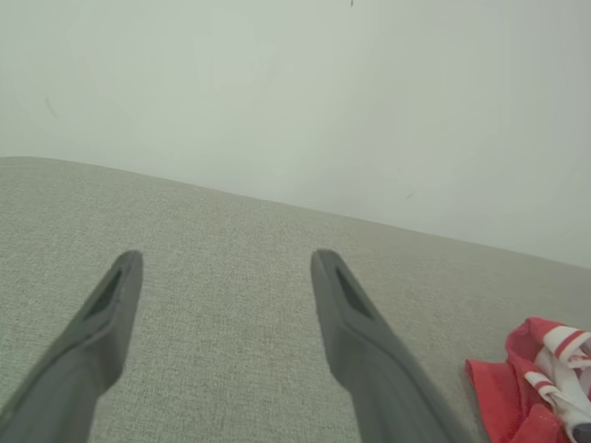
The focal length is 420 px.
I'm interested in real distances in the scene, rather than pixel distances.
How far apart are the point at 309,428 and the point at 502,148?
59.2 centimetres

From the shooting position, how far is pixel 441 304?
37.4 cm

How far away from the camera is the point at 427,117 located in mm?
653

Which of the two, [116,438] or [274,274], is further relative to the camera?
[274,274]

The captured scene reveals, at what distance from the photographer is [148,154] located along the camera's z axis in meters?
0.62

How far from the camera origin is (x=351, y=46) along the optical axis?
0.60m

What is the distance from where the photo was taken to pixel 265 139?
634 millimetres

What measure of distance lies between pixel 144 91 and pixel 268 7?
0.661ft

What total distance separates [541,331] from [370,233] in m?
0.22

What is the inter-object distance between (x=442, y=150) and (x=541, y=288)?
273 mm

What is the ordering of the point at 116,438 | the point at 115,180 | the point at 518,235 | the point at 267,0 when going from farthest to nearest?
the point at 518,235
the point at 267,0
the point at 115,180
the point at 116,438

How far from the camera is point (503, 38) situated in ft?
2.04

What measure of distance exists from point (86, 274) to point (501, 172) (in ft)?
2.09

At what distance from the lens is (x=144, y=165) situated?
2.039 feet

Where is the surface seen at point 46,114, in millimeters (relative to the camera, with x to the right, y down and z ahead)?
(-364, -161, 570)

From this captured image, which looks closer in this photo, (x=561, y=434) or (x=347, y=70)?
(x=561, y=434)

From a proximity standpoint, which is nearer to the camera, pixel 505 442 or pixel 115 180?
pixel 505 442

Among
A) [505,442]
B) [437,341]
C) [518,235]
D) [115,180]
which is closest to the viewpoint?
[505,442]

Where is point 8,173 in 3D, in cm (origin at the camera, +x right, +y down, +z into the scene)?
(-30.5, -5.4, 40.4)

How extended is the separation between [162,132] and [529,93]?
52.9 centimetres

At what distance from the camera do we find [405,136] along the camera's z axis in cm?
66.0

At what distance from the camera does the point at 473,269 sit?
46.6 centimetres

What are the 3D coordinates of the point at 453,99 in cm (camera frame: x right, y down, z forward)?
(22.1, -17.2, 64.8)
